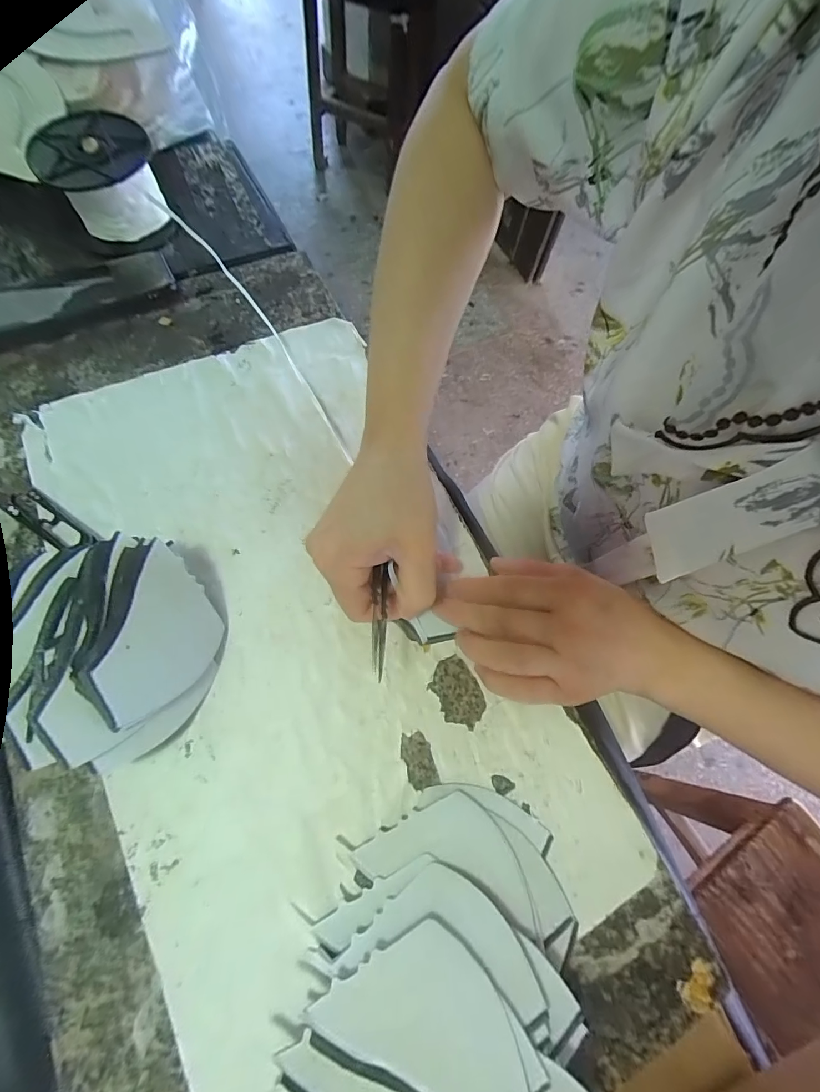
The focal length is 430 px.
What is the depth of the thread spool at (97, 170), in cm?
38.1
